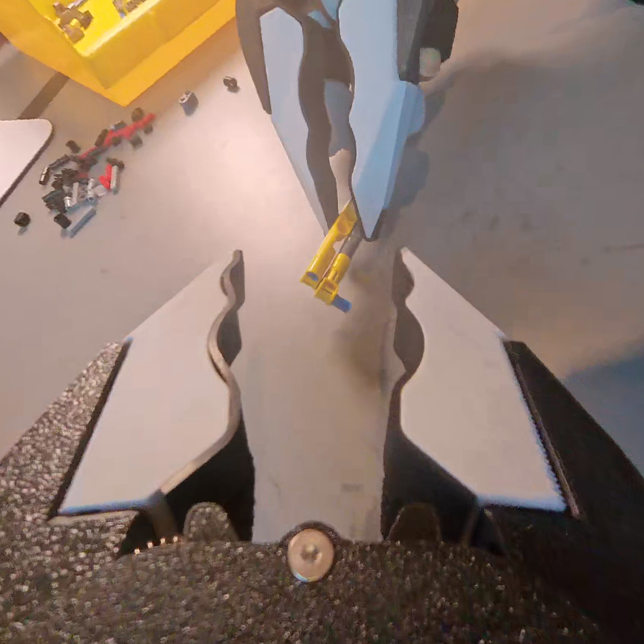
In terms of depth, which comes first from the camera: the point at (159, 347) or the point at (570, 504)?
The point at (570, 504).
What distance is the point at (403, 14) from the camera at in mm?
140 mm.
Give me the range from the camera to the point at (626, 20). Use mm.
224 mm.
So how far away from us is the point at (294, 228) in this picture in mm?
224 mm.
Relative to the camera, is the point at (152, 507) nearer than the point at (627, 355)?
Yes.
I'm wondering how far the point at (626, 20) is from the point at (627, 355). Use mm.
210 mm.
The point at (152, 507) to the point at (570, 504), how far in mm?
63 mm.
